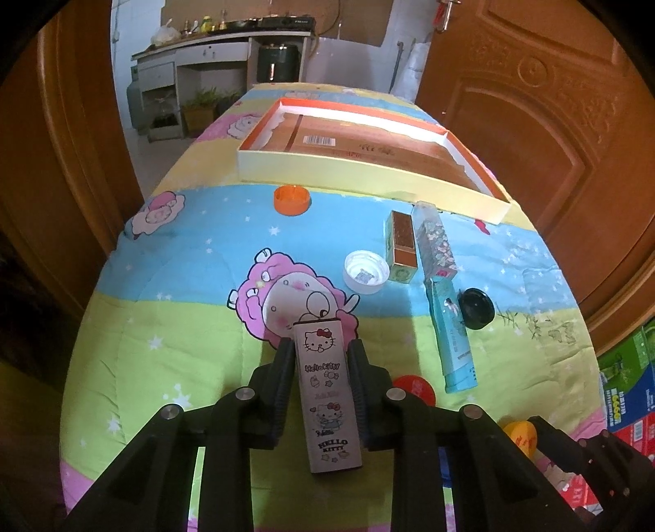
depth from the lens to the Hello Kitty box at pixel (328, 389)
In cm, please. Looks like 11.0 cm.
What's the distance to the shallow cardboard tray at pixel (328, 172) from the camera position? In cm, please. It's about 21.6 cm away.
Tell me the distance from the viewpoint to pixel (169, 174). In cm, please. Roughly 22.9 cm.
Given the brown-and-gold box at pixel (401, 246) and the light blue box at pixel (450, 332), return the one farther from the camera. The brown-and-gold box is more distant.
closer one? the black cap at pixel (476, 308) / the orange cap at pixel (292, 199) The black cap is closest.
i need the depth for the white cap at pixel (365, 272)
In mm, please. Depth: 164 mm.
